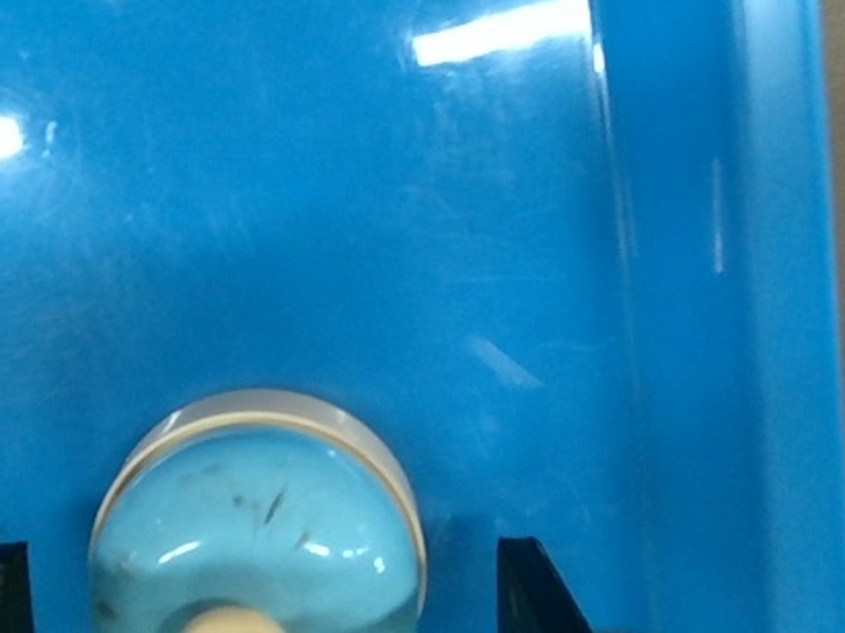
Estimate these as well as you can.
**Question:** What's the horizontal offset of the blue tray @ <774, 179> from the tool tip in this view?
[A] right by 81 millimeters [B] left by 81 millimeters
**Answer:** [A]

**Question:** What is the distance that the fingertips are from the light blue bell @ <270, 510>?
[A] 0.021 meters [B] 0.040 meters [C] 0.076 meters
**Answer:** [B]

